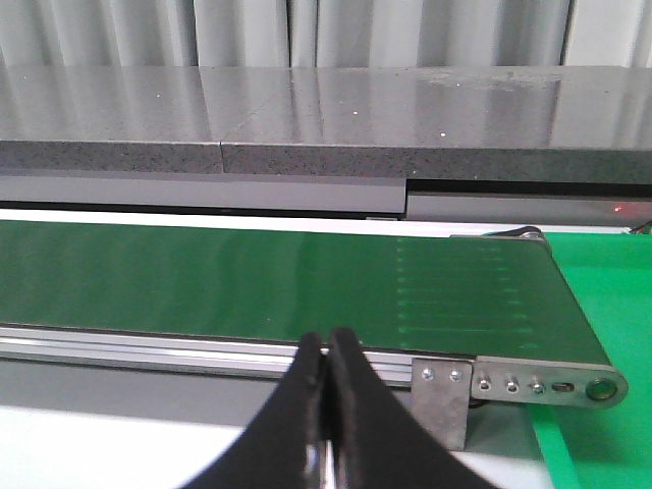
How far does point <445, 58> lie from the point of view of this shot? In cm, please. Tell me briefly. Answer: Looks like 110.3cm.
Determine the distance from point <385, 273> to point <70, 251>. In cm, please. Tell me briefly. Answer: 25.8cm
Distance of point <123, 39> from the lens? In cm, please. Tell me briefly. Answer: Its depth is about 111.4cm.
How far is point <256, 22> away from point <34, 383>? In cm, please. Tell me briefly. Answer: About 90.2cm, straight-line.
